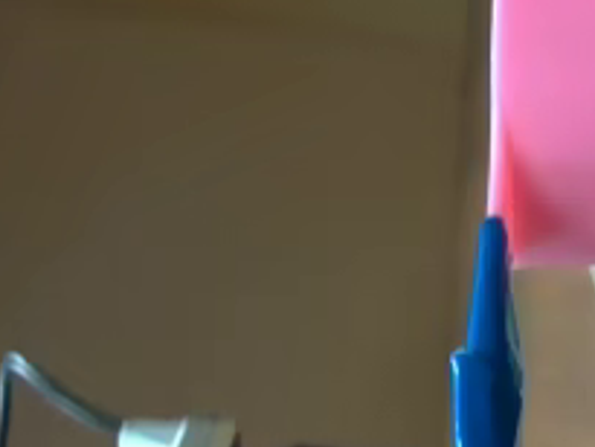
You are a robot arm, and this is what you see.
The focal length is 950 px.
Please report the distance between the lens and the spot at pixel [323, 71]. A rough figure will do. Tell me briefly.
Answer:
About 1085 mm.
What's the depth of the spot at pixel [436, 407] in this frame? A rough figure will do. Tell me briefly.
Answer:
About 1083 mm from the camera.
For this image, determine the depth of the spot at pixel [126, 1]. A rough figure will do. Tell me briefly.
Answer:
About 1084 mm from the camera.
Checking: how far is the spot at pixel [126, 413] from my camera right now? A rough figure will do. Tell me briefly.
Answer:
Looks like 1069 mm.
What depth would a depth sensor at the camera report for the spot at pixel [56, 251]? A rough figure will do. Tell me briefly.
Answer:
Close to 1075 mm.
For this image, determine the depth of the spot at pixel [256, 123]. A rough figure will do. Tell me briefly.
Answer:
Looks like 1081 mm.
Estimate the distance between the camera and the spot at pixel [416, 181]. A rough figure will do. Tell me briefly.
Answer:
I'd estimate 1086 mm.
